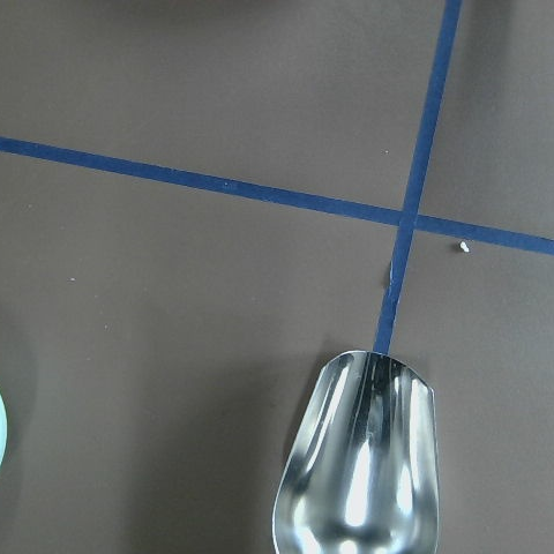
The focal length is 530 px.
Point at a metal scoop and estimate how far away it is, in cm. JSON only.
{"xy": [357, 493], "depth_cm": 32.4}
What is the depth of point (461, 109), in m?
0.345
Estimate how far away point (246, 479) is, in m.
0.356
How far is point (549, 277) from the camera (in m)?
0.339
